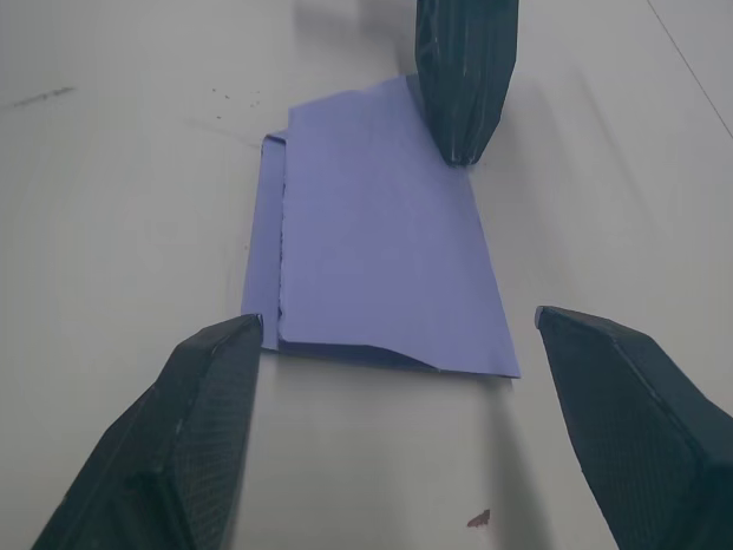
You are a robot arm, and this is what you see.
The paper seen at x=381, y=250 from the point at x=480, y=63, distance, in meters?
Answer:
Close to 0.076 m.
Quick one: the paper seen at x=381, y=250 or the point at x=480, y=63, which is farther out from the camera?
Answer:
The more distant is the point at x=480, y=63.
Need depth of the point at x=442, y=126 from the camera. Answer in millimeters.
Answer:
Somewhere near 157 mm.
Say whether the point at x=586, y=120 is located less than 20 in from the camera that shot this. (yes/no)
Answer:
Yes
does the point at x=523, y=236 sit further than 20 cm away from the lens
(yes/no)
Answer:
No
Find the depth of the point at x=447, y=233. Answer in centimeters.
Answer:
Approximately 14.1 cm.
